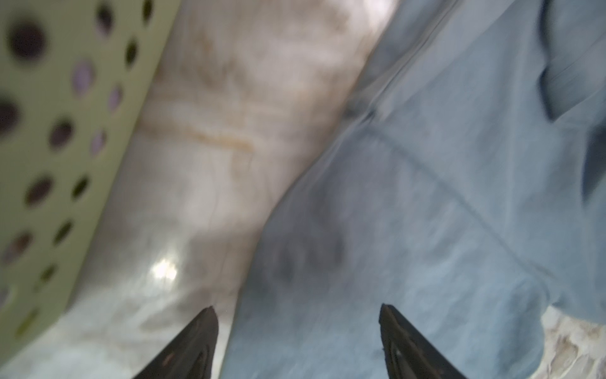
Taking depth into account, the spot at 198,243 and the marble tabletop seen at 229,98 are seven centimetres apart.
The distance separating the spot at 551,282 and the spot at 282,327 is roughly twenty-one centimetres.
Between the spot at 242,182 and the spot at 474,328, the distance is eighteen centimetres.
When the spot at 55,344 and the spot at 417,346 are compared by distance to the camera, the closer is the spot at 417,346.
When the marble tabletop seen at 229,98 and the spot at 474,328 are compared by distance to the camera, the closer is the marble tabletop seen at 229,98.
The spot at 551,282 is farther from the camera than the spot at 242,182 by six centimetres.
